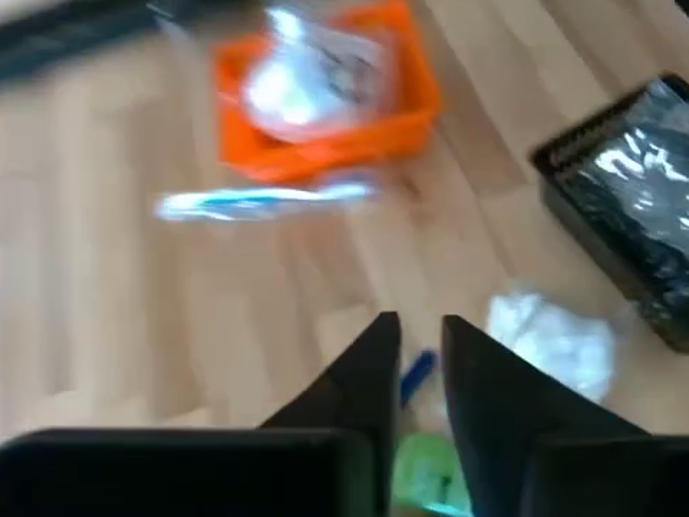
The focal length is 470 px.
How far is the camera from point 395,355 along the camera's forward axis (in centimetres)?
8.2

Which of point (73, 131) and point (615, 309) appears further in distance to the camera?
point (73, 131)

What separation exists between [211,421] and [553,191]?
0.26m

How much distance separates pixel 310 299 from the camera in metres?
0.33

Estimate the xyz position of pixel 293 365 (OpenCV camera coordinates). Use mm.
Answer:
(-33, 71, 313)

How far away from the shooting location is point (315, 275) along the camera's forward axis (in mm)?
335

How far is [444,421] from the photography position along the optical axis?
0.914ft

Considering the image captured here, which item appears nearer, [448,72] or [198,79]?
[448,72]

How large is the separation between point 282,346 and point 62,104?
1.095ft

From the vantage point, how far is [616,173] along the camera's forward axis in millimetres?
269

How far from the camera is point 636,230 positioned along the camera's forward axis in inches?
9.96

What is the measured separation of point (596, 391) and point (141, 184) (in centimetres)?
37.1

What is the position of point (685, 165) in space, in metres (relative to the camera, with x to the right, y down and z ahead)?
(0.193, -0.053, 0.248)

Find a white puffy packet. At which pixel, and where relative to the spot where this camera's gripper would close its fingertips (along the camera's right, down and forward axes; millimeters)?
(553, 342), offset (101, 28, 147)

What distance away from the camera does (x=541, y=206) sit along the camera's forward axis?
31.8 centimetres

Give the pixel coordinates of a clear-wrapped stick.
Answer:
(261,201)

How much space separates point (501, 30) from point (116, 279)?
0.37 m

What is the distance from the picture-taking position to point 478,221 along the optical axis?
0.32m

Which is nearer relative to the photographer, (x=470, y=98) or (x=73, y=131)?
(x=470, y=98)
